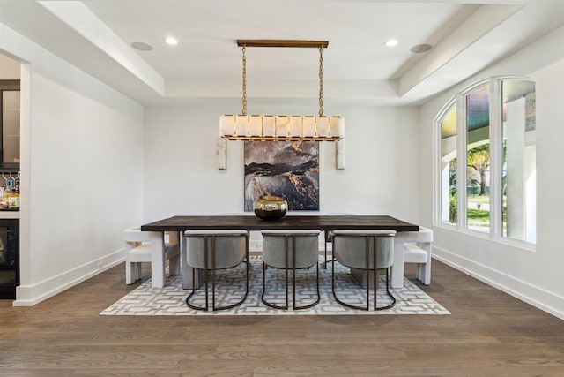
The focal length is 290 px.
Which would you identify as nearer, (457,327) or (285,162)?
(457,327)

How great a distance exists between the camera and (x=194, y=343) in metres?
2.19

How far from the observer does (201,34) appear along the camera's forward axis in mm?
3229

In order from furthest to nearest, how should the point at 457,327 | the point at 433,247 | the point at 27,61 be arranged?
the point at 433,247 > the point at 27,61 > the point at 457,327

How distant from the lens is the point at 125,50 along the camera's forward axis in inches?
137

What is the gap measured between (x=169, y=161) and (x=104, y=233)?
1.71 m

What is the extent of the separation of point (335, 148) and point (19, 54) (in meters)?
4.36

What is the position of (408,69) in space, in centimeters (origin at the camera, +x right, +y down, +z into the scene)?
(188, -177, 427)

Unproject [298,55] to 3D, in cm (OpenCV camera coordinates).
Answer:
(21, -175, 376)

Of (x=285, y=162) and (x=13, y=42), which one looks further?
(x=285, y=162)

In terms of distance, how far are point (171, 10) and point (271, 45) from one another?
1.13m

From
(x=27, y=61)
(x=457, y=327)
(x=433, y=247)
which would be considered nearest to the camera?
(x=457, y=327)

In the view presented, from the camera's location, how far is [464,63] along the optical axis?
339 cm

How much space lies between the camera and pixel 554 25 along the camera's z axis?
2.61 metres

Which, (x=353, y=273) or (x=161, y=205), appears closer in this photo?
(x=353, y=273)

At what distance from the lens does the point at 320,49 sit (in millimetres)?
3473

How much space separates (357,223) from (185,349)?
2082mm

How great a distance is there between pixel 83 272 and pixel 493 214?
5.18m

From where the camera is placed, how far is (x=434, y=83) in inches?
161

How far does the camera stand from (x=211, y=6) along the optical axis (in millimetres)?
2713

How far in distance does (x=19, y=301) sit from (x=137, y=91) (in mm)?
3053

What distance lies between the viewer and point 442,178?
4785mm

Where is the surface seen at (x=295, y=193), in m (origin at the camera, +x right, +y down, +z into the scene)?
(0.25, 0.10, 5.24)
